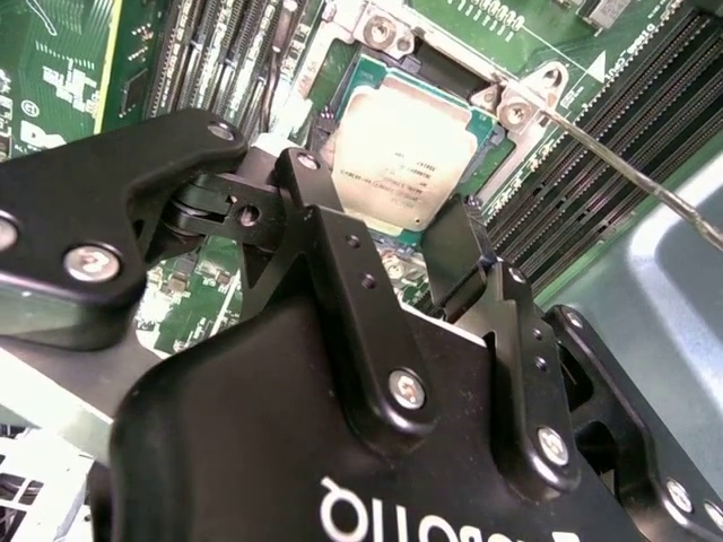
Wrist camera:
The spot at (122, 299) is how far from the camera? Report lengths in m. Somewhere near 0.06m.
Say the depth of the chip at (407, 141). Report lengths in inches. 5in, roughly.
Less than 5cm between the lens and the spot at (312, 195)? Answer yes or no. no
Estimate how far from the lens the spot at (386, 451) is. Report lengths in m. 0.06m.
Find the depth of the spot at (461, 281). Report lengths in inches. The depth is 5in.
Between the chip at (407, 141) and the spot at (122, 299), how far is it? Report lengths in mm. Best guess: 100mm.
